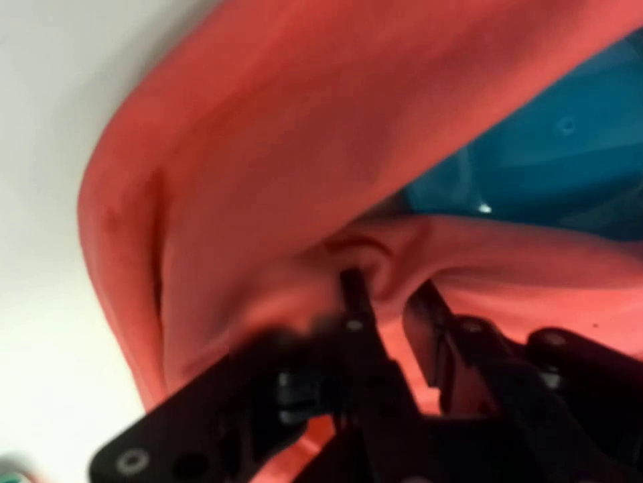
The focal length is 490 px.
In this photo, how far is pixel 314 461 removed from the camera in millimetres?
86

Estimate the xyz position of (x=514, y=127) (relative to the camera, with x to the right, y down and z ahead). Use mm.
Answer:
(57, -34, 151)

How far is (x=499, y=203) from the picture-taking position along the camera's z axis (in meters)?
0.163

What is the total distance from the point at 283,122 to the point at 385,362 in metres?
0.073

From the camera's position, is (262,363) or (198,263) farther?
(198,263)

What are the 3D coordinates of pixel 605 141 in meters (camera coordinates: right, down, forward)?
(0.085, -0.030, 0.154)

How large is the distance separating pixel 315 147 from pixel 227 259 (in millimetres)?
42

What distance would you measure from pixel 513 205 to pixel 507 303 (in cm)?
3.2

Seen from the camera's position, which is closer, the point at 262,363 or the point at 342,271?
the point at 262,363

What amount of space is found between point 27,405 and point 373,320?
17.6 centimetres

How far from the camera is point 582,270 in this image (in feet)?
0.530

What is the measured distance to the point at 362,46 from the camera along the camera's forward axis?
0.137 metres

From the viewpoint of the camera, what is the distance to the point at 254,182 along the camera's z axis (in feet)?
0.466

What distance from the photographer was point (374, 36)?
135 mm

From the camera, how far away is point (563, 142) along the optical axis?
0.154 metres

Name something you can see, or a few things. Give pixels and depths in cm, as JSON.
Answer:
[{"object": "shirt", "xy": [262, 162], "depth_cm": 14.1}]

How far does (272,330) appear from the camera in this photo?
0.122 metres
